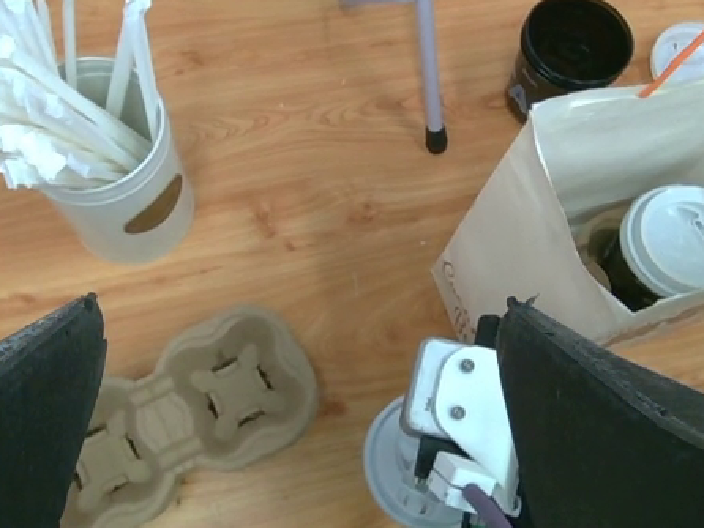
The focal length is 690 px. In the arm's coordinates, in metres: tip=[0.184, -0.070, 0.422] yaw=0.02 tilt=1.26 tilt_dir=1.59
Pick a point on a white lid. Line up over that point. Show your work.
White lid: at (687, 245)
Spot straight below the gripper: (297, 436)
Offset right in the image ≈ 0.275 m
Offset up in the image ≈ 0.130 m
Image right, in the arm's axes = (cos(yaw), sin(yaw)) = (cos(0.02), sin(0.02)) = (1.000, 0.020)
Image up, in the arm's axes = (-sin(yaw), cos(yaw)) = (-0.020, 1.000)
Move = offset right · image right + offset up · image up = 0.275 · (1.000, 0.020) + 0.130 · (-0.020, 1.000) = (0.272, 0.136) m
New position = tip + move = (0.184, -0.070) + (0.272, 0.136) = (0.456, 0.066) m
Distance to move = √(0.272² + 0.136²) = 0.304 m
Lined up before the move (within 0.02 m)? 0.304 ≥ 0.02, so no
